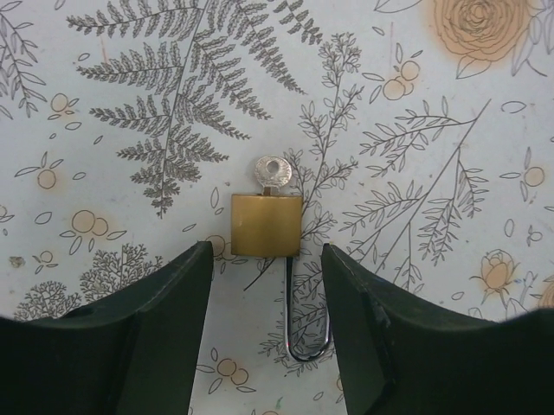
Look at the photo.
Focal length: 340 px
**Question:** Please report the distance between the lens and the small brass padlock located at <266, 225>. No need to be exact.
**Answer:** Close to 14 cm.

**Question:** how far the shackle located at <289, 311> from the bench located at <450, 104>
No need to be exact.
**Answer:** approx 12 cm

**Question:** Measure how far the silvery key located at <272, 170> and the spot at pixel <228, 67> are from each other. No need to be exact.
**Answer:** Roughly 5 cm.

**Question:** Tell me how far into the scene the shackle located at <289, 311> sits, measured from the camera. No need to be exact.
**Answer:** The depth is 16 cm.

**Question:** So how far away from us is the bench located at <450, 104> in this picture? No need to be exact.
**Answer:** About 15 cm.

